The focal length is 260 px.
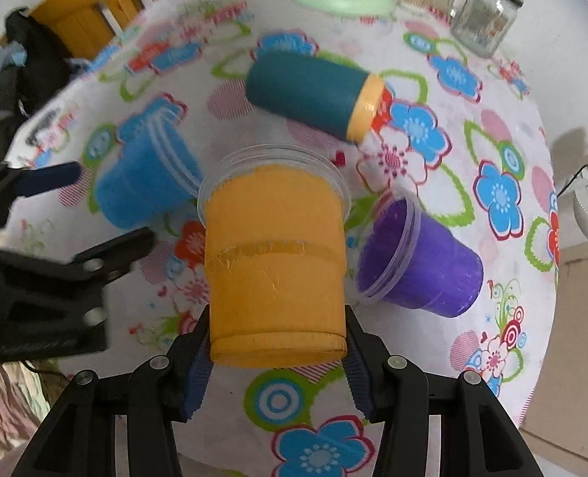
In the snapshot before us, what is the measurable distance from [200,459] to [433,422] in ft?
0.68

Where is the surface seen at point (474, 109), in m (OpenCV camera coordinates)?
(0.219, -0.155, 0.234)

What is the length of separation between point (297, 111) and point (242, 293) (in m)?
0.16

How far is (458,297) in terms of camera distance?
0.14 meters

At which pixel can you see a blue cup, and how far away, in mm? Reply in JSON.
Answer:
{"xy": [142, 183], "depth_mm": 154}

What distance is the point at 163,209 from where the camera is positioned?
0.18 meters

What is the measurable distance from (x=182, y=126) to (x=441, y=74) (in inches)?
12.22

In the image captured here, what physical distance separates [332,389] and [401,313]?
79mm

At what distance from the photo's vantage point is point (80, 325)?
0.229ft

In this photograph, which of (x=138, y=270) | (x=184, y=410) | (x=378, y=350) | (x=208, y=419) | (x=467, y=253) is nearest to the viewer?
(x=184, y=410)

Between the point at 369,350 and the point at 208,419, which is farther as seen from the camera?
the point at 208,419

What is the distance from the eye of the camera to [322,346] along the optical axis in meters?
0.08

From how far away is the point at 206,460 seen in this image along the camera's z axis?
159 millimetres

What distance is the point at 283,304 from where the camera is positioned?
8.1 cm

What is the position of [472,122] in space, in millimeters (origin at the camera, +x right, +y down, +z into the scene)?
(206, -133, 229)

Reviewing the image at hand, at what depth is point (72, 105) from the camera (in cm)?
24.5

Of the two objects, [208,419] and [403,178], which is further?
[403,178]

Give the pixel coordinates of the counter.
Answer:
(506, 132)

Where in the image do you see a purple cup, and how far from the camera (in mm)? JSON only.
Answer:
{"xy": [421, 260], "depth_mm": 128}

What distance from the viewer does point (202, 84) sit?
0.781 feet
